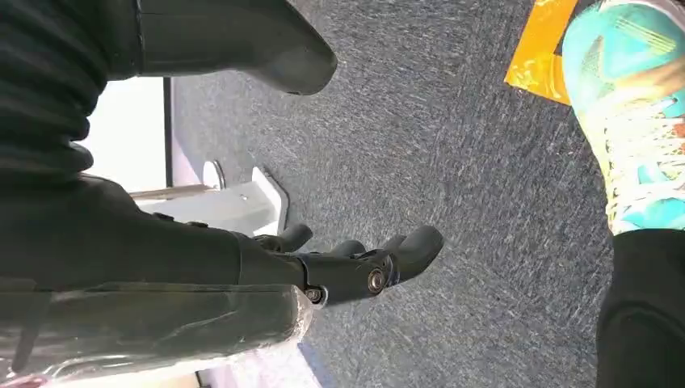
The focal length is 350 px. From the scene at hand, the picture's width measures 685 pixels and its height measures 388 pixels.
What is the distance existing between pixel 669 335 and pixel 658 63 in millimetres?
190

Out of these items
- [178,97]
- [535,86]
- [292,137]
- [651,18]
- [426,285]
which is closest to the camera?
[651,18]

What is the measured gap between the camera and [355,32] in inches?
28.46

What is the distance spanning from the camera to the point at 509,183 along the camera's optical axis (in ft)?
1.691

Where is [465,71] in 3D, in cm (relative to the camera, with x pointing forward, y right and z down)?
(54.2, 19.1, -19.5)

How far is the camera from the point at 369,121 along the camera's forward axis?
2.409ft

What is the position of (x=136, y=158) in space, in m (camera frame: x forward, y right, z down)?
(2.242, -1.331, -0.243)

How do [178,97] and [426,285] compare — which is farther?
[178,97]

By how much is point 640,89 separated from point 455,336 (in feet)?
1.681

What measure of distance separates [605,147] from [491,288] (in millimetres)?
335

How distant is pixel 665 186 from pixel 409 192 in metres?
0.436

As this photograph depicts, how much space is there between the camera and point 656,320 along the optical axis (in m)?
0.237

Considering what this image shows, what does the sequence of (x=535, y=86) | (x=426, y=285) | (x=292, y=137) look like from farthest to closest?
(x=292, y=137) > (x=426, y=285) > (x=535, y=86)

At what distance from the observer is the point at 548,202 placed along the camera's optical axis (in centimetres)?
47.6

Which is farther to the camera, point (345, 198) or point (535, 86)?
point (345, 198)

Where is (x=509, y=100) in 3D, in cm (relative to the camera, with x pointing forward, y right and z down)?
(49.6, 23.7, -13.7)

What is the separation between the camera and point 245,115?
1.236 meters

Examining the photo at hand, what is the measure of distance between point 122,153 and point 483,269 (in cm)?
231.0

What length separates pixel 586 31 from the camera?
0.281 meters

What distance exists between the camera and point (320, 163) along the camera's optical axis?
0.911 metres

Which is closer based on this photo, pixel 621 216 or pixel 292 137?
pixel 621 216

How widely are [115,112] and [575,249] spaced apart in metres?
2.354

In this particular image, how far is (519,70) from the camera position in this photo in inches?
18.80
